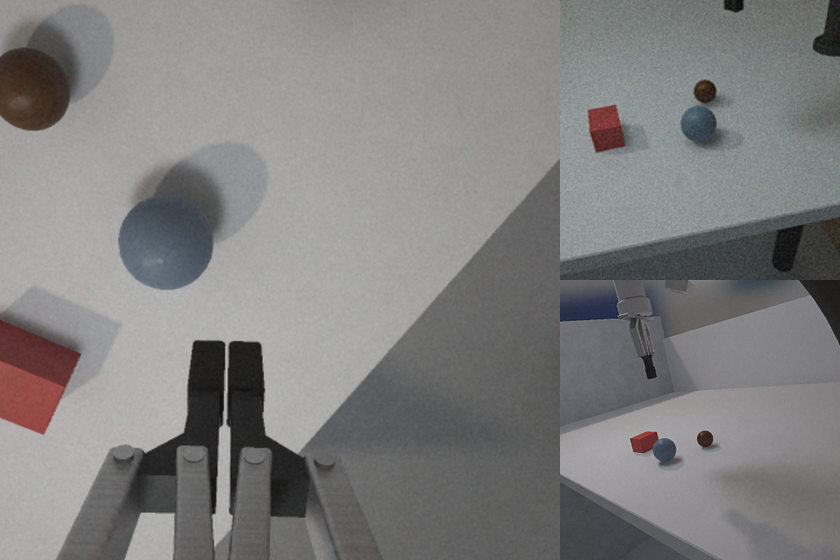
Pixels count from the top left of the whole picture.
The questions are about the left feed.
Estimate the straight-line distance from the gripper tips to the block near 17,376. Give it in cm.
~24.5 centimeters

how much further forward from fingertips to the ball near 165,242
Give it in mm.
~149 millimeters

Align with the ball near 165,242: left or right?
left

